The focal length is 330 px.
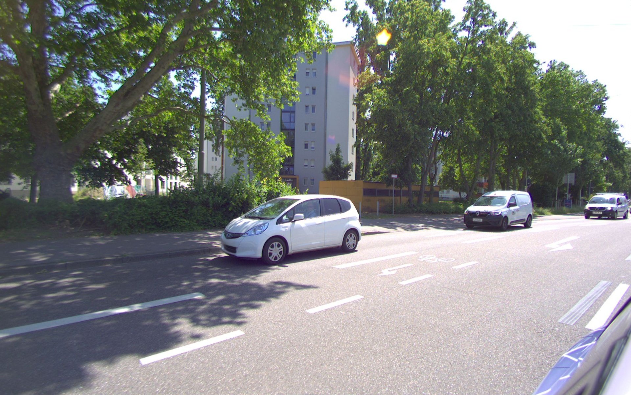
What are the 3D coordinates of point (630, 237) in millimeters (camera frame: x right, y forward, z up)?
(11584, 11838, -1537)

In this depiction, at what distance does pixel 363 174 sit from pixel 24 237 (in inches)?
2437

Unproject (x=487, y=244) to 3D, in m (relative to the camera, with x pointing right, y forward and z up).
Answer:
(5.49, 10.17, -1.51)

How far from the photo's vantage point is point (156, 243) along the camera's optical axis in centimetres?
880

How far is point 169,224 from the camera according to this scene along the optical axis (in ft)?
36.7

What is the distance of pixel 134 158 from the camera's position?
26.2 metres

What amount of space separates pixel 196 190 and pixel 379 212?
46.2 feet

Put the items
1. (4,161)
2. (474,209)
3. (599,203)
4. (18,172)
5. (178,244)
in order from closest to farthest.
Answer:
(178,244) → (474,209) → (18,172) → (599,203) → (4,161)

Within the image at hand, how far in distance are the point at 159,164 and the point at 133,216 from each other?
83.8ft

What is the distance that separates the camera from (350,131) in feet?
162

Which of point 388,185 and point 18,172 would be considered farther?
point 388,185

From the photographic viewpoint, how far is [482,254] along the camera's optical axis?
27.4 ft

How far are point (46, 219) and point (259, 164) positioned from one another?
1132cm

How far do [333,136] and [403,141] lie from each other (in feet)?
93.7

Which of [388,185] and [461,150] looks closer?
[388,185]

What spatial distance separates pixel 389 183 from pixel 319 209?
15849mm

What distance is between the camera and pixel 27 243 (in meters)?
8.42

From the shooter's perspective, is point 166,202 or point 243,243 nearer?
point 243,243

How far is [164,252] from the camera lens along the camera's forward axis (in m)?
7.82

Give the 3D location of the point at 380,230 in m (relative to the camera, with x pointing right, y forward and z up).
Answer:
(2.84, 13.40, -1.44)

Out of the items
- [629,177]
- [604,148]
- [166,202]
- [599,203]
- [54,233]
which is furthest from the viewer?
[629,177]

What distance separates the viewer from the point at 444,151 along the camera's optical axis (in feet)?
108

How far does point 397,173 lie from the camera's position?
2322 centimetres
